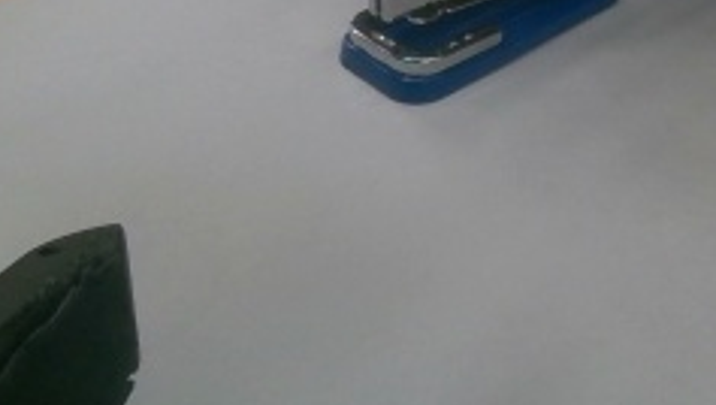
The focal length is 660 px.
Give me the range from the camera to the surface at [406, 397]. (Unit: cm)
That's 16.6 cm.
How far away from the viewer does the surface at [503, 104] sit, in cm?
Roughly 25.6 cm.
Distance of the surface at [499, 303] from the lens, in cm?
The camera is 18.6 cm from the surface at [499, 303].
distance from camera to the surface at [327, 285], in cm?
19.5 cm or so.
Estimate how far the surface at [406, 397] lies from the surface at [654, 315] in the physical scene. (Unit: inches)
2.9 in or so.
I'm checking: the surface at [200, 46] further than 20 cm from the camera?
yes
